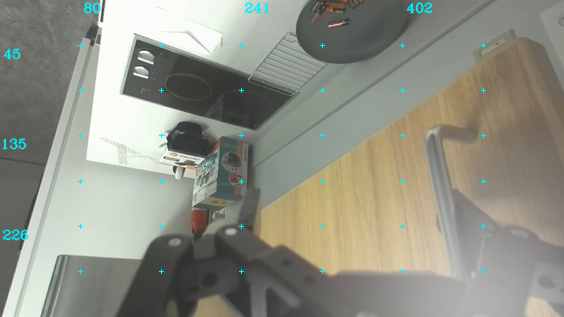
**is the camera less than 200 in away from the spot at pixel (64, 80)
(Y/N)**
Y

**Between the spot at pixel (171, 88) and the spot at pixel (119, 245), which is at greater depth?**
The spot at pixel (119, 245)

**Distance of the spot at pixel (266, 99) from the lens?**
43.0 in

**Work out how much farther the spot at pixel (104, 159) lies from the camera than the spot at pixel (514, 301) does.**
58.6 in

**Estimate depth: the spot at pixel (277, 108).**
44.9 in

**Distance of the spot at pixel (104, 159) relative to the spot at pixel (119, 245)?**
16.8 in

